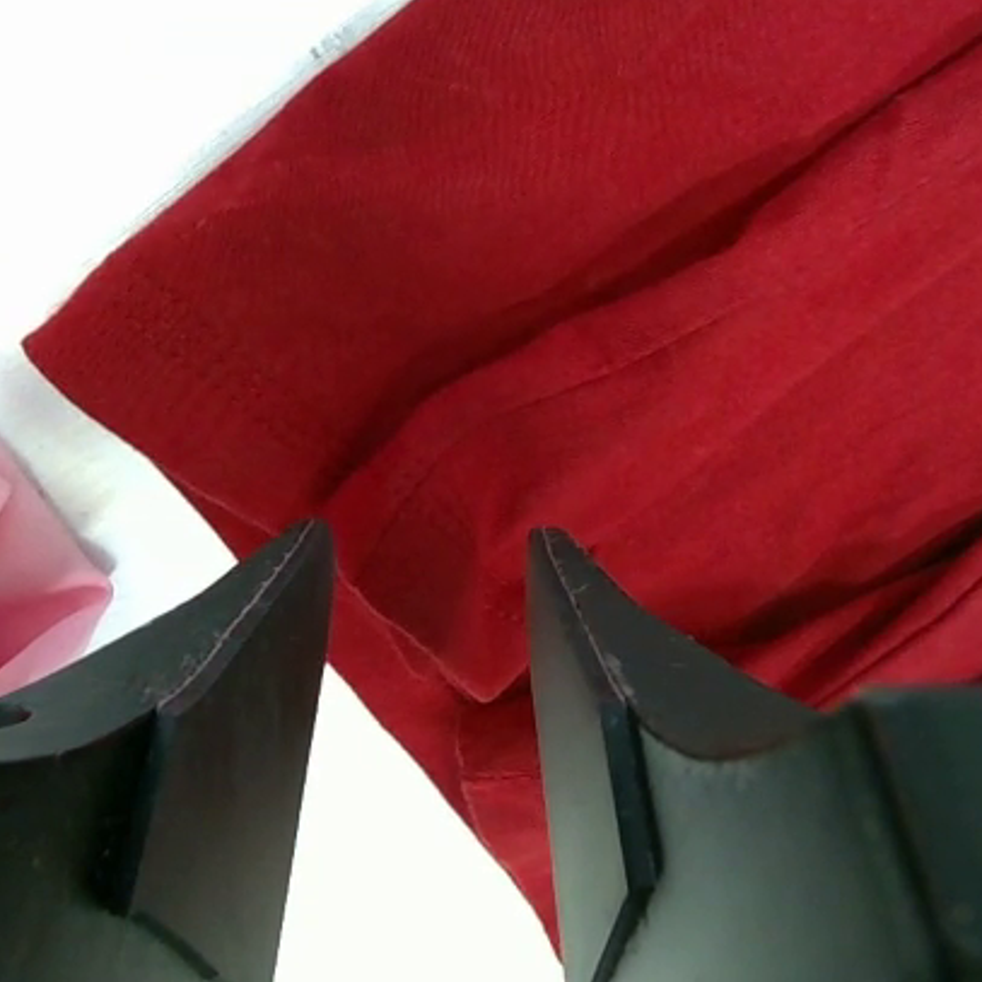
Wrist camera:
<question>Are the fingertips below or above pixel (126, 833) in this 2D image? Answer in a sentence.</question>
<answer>The fingertips appear above pixel (126, 833) in the 2D image.</answer>
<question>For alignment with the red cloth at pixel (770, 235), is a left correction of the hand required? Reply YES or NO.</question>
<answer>NO</answer>
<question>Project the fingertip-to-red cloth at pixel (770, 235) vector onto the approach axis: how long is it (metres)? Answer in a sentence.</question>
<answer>For the fingertips to be even with the red cloth at pixel (770, 235), the arm must advance 0.041 meters.</answer>
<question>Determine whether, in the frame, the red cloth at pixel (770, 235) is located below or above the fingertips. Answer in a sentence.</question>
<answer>The red cloth at pixel (770, 235) appears above the fingertips in the frame.</answer>
